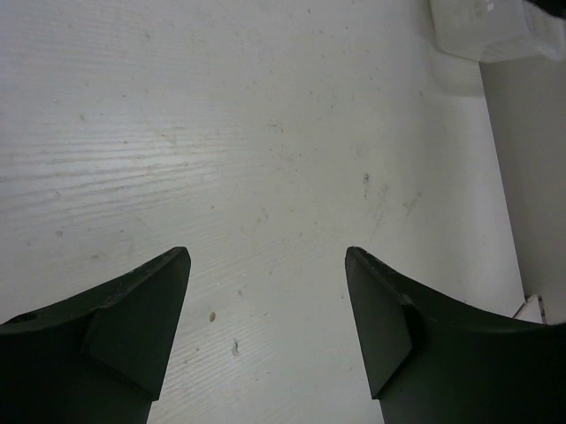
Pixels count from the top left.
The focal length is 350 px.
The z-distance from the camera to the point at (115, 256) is 7.2 inches.
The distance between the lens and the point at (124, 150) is 7.5 inches.
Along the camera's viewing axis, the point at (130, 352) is 3.7 inches out.
